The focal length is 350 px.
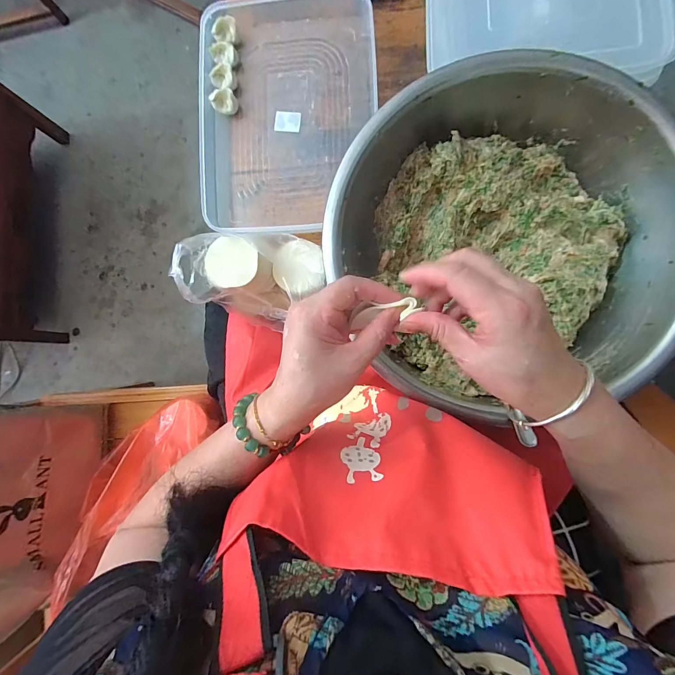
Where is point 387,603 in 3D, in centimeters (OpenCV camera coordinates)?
(2.6, 13.8, 18.1)

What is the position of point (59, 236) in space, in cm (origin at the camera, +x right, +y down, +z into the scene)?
(-91.6, -33.2, 113.8)

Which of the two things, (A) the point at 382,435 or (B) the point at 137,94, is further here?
(B) the point at 137,94

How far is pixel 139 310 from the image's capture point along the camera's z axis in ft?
3.638

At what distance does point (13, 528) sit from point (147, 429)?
9.16 inches

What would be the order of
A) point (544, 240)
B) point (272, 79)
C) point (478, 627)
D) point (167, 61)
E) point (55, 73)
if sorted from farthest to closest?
point (55, 73) → point (167, 61) → point (272, 79) → point (544, 240) → point (478, 627)

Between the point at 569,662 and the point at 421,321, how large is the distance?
19.2cm

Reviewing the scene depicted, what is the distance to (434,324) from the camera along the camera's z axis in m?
0.250

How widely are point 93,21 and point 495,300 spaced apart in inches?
69.75

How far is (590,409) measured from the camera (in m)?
0.226

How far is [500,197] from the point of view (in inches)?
16.17

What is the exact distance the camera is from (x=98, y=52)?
120.4 centimetres

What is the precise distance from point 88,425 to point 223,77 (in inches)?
24.62

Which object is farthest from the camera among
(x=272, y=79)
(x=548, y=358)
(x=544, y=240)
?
(x=272, y=79)

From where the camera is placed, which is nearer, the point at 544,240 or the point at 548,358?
the point at 548,358

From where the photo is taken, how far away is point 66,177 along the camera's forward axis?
112.7 centimetres

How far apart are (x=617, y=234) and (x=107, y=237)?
133.2 cm

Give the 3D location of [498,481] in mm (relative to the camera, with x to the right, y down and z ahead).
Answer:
(118, 106, 254)

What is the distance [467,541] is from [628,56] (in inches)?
20.98

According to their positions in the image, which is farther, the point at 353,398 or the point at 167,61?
the point at 167,61

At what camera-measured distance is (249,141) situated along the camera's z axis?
53.0 centimetres

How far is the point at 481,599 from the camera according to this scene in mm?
192

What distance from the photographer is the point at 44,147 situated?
1.067 meters
